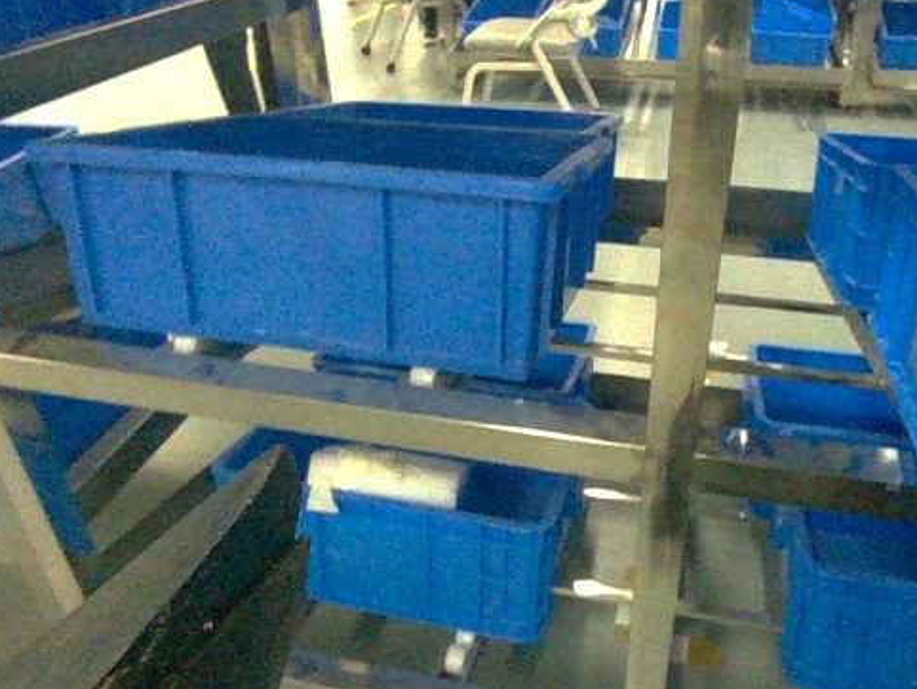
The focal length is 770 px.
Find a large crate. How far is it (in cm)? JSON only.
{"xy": [358, 240], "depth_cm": 62.0}
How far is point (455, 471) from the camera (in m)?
0.906
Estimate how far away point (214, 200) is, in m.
0.636
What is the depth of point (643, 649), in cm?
69.7
